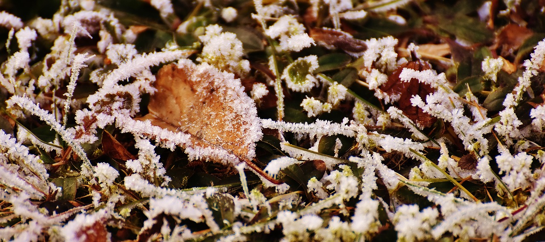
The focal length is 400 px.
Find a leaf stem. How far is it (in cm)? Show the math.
Location: (446, 175)
Edge pixels: (408, 148), (480, 202)
Apparent size = √((480 − 408)² + (202 − 148)²) = 90 px
Actual size ≈ 2.5 cm
Distance = focal length × actual size ÷ apparent size = 400 × 2.5 ÷ 90 = 11.1 cm
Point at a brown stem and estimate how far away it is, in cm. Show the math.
Location: (262, 172)
Edge pixels: (243, 159), (279, 184)
Apparent size = √((279 − 243)² + (184 − 159)²) = 44 px
Actual size ≈ 1.3 cm
Distance = focal length × actual size ÷ apparent size = 400 × 1.3 ÷ 44 = 11.8 cm
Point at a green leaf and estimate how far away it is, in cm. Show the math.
Location: (466, 28)
Edge pixels: (437, 20), (493, 36)
Apparent size = √((493 − 437)² + (36 − 20)²) = 58 px
Actual size ≈ 2.1 cm
Distance = focal length × actual size ÷ apparent size = 400 × 2.1 ÷ 58 = 14.5 cm
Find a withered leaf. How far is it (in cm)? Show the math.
Location: (205, 111)
Edge pixels: (157, 75), (254, 148)
Apparent size = √((254 − 157)² + (148 − 75)²) = 121 px
Actual size ≈ 3.9 cm
Distance = focal length × actual size ÷ apparent size = 400 × 3.9 ÷ 121 = 12.9 cm
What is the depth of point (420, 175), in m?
0.116
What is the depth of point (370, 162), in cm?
11.6
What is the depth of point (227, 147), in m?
0.123
